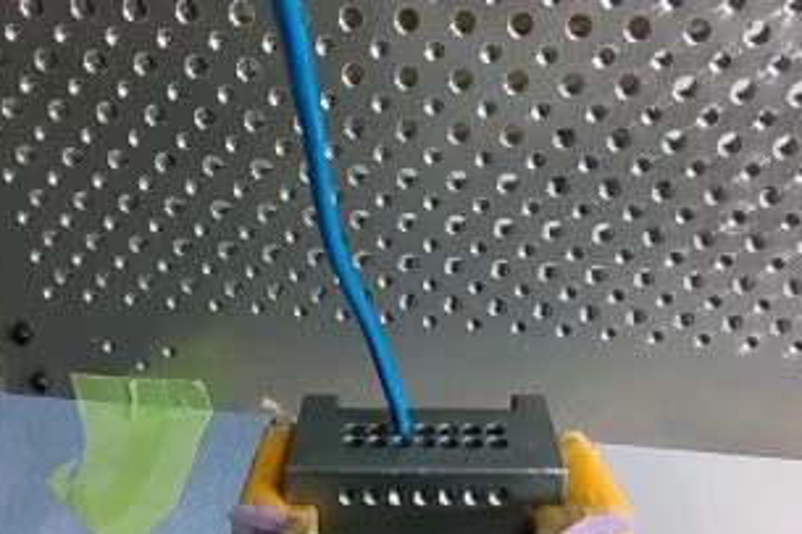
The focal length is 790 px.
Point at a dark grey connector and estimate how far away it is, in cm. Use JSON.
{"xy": [416, 461], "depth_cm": 12.1}
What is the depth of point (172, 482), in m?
0.39
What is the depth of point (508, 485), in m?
0.12
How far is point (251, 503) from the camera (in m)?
0.12
